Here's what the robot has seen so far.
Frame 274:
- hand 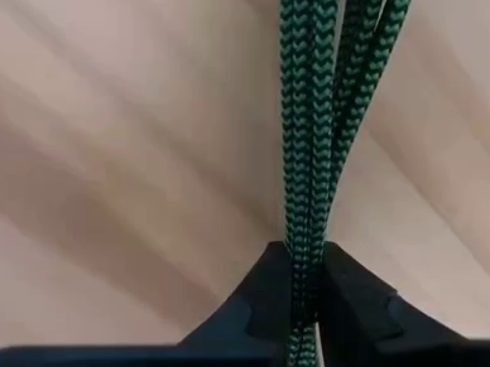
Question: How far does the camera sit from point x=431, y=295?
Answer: ~0.129 m

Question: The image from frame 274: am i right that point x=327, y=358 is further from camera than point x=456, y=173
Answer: no

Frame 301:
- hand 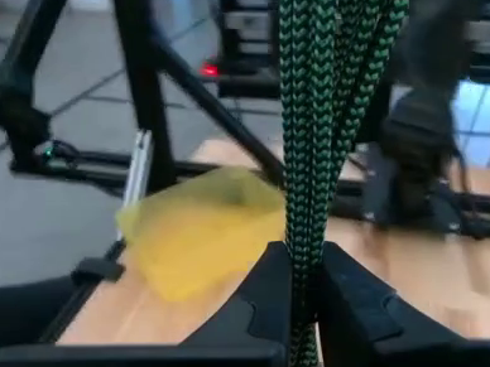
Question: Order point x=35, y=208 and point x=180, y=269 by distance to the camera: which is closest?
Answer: point x=180, y=269

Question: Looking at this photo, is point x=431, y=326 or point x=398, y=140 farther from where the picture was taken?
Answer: point x=398, y=140

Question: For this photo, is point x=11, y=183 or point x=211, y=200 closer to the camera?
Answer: point x=211, y=200

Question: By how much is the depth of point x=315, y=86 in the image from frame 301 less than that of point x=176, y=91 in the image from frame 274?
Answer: 0.032 m

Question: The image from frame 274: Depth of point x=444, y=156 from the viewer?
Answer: ~0.116 m

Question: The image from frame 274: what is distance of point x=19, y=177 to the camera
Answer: ~0.116 m

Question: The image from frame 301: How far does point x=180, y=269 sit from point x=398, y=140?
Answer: ~0.300 m

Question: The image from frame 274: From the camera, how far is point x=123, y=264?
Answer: ~0.124 m

